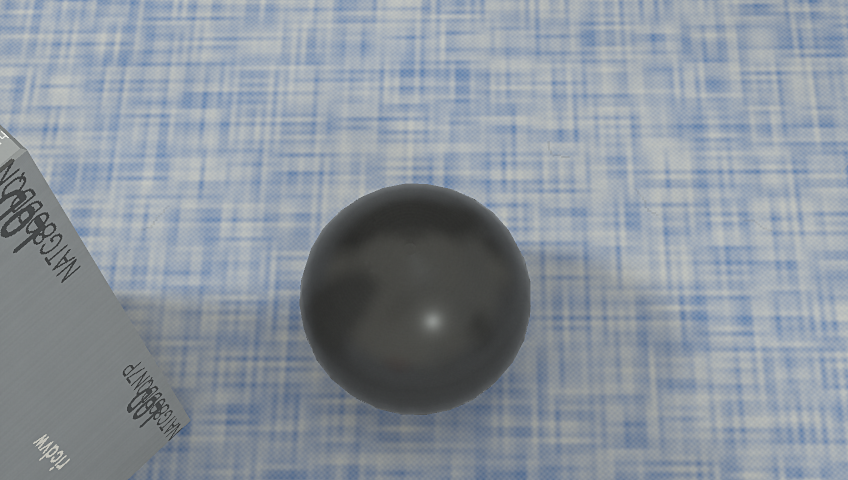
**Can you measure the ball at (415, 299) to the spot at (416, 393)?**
2.9 centimetres.

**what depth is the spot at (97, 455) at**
38.4 centimetres.

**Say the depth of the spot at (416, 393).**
37.6 centimetres.

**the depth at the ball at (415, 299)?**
36.4 centimetres.

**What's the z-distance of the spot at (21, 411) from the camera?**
33.4 centimetres.

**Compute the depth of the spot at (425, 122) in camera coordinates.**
46.2 centimetres.

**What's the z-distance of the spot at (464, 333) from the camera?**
36.8 centimetres.

